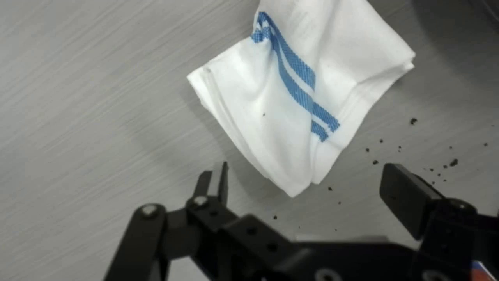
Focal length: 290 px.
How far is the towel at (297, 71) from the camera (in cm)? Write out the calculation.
Real size ≈ 12.7 cm
Edge pixels: (253, 28), (357, 129)
Size in pixels = sqrt((357 - 253)^2 + (129 - 28)^2) = 145 px
Depth = focal length * real size / size in pixels = 290 * 12.7 / 145 = 25.4 cm
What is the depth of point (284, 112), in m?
0.243
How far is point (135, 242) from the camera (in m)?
0.091
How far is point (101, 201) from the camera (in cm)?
31.4
